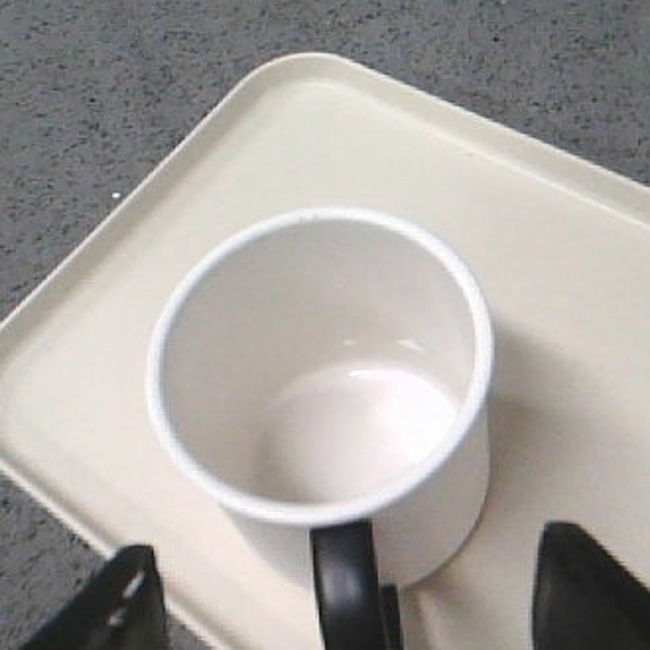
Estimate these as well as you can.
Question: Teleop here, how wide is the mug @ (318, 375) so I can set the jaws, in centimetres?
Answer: ~8.1 centimeters

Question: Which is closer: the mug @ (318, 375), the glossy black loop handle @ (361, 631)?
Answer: the glossy black loop handle

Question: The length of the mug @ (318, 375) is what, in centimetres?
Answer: ~11.6 centimeters

